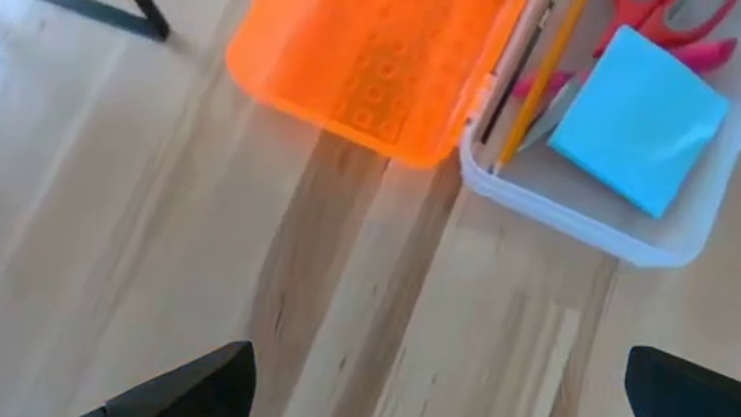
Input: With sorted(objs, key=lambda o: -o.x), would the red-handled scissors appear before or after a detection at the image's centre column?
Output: before
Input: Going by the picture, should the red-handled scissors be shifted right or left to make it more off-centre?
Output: right
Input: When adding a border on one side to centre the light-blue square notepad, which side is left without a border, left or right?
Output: left
